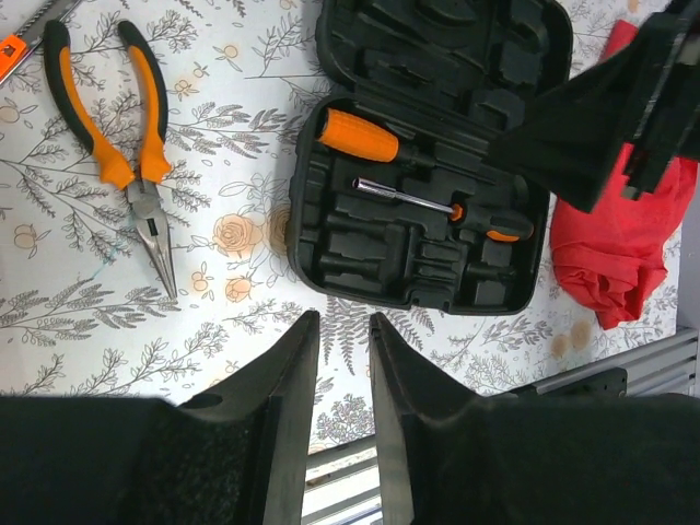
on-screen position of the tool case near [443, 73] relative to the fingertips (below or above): Above.
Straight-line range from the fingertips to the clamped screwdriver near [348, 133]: 7.2 inches.
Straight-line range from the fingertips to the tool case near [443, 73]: 11.4 inches.
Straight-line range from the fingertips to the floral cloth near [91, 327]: 7.5 inches.
